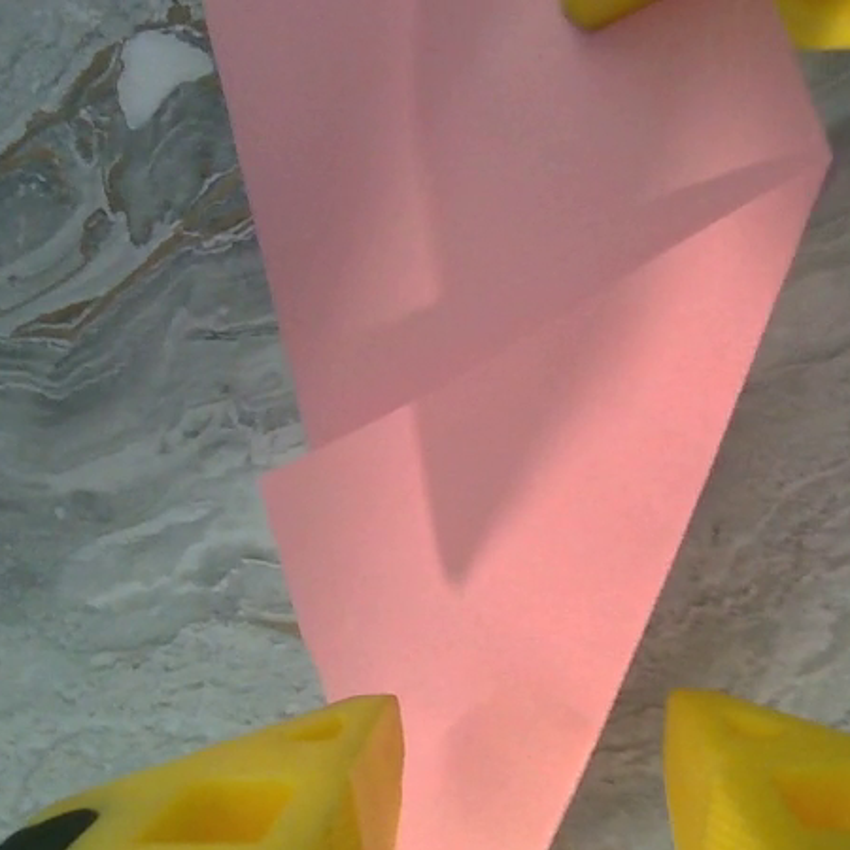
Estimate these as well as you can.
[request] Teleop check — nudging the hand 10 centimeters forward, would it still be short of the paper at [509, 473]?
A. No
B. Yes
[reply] A
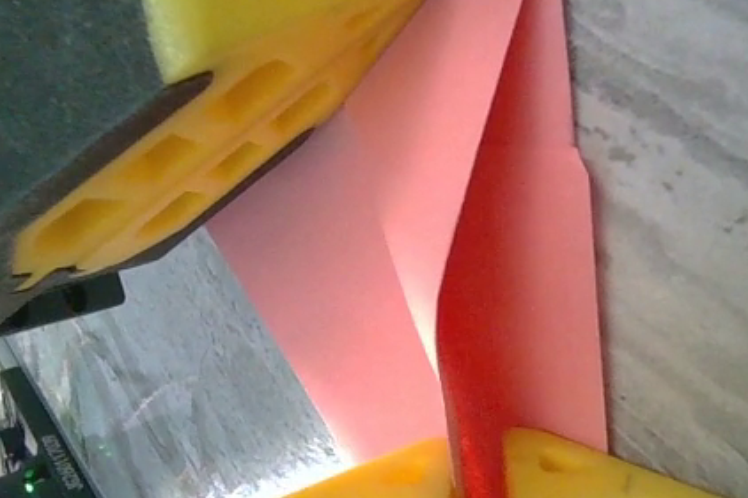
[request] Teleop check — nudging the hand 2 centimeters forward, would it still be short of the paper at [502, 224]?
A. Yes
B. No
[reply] B
